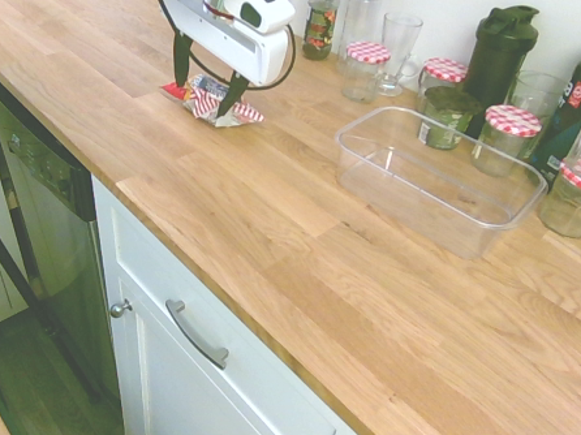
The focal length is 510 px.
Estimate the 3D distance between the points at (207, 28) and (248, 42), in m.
0.07
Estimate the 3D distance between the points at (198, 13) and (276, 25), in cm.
12.7
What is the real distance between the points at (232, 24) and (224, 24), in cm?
1.7
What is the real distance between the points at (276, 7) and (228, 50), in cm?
8.8
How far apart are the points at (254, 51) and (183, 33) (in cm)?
13.1
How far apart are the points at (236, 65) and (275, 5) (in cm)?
9.5
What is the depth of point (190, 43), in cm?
73.6
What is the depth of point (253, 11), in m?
0.61
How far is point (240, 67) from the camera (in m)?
0.68
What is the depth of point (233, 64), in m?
0.69
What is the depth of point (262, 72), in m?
0.66
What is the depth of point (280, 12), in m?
0.63
